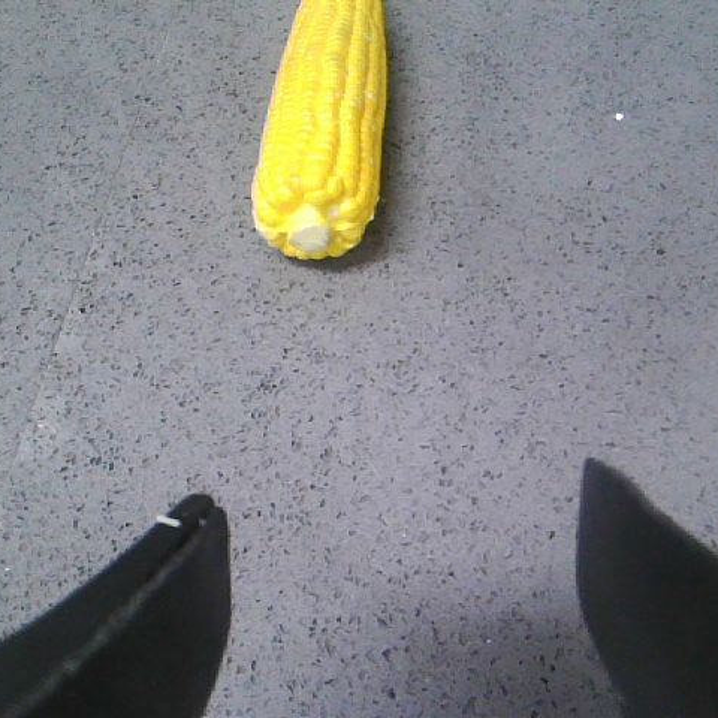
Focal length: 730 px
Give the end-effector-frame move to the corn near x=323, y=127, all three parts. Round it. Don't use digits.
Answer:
three centimetres left; five centimetres up; nineteen centimetres forward
